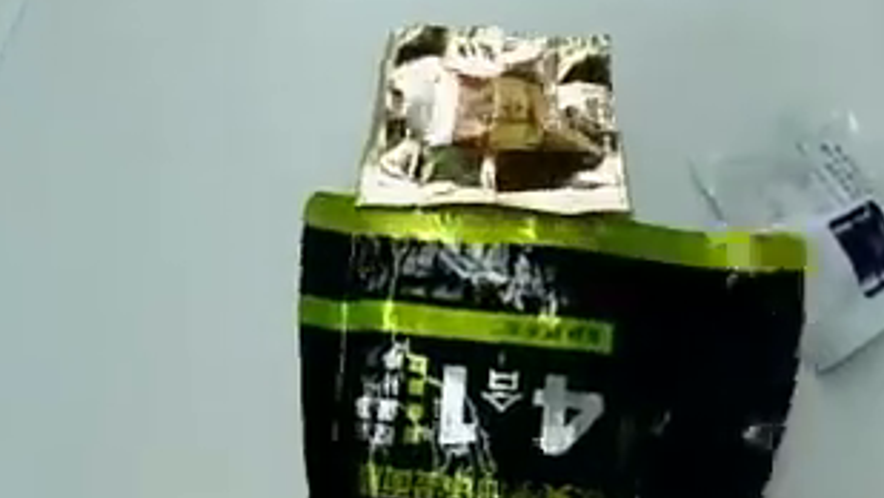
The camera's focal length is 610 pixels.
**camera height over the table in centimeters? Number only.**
13.6

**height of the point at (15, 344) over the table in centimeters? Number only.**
0.0

